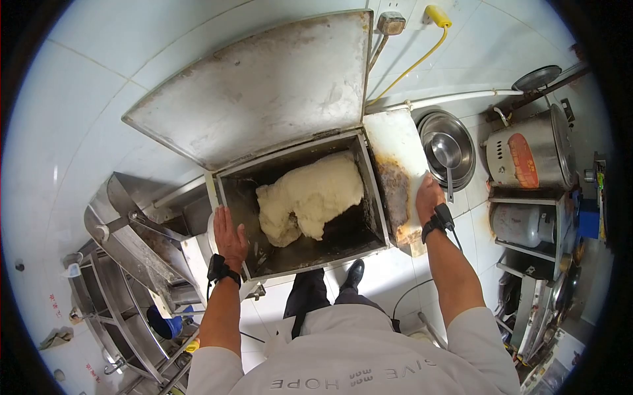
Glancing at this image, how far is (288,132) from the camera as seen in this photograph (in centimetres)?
45.8

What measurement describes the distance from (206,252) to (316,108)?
51.0 cm

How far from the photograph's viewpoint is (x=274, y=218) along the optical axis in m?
0.670

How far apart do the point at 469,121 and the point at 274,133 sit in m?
1.630

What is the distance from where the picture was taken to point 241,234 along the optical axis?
19.90 inches

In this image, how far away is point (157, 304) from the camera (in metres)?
0.558

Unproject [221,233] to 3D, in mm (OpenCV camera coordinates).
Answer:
(-232, 82, 494)

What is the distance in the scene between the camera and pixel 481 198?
120.7cm

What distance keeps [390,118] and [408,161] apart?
0.125 metres

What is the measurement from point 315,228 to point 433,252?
0.379 m

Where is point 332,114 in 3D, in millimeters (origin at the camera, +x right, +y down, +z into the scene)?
(49, -196, 418)

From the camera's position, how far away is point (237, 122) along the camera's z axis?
364 mm

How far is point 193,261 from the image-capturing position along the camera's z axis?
52.5cm

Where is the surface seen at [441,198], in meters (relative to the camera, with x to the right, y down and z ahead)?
(0.339, -0.011, 0.445)

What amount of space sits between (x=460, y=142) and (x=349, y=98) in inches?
27.86

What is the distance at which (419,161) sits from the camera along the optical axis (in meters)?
0.476

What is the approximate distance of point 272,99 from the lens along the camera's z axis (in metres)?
0.328

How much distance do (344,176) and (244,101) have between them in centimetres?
36.7
